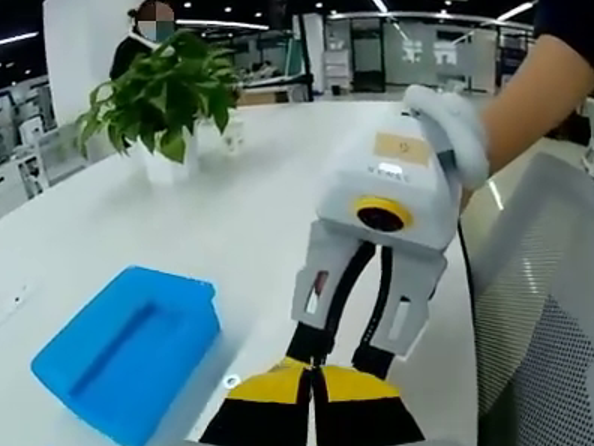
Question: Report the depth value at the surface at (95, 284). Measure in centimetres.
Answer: It's roughly 37.3 centimetres from the lens.

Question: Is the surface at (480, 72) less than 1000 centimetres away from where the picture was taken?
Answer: yes

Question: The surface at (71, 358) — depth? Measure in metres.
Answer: Estimated at 0.226 metres.

